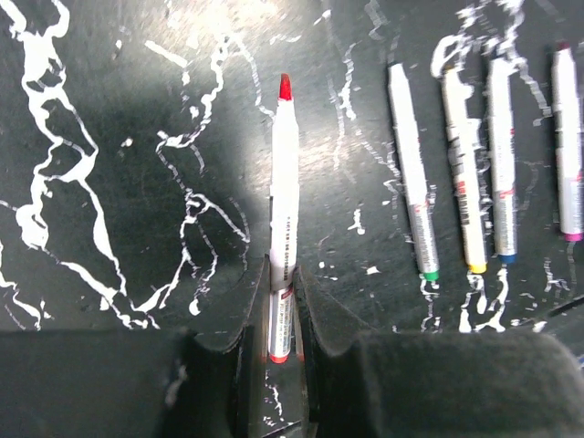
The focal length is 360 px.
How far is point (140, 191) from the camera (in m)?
0.166
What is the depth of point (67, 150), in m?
0.152
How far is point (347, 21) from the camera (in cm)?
16.4
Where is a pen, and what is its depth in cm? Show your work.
Location: (402, 109)
Edges: (402, 174), (424, 170)
Span in pixels = sqrt((424 - 402)^2 + (174 - 170)^2) = 22 px
Physical span ≈ 1.2 cm
Depth = focal length * physical span / span in pixels = 360 * 1.2 / 22 = 19.6 cm
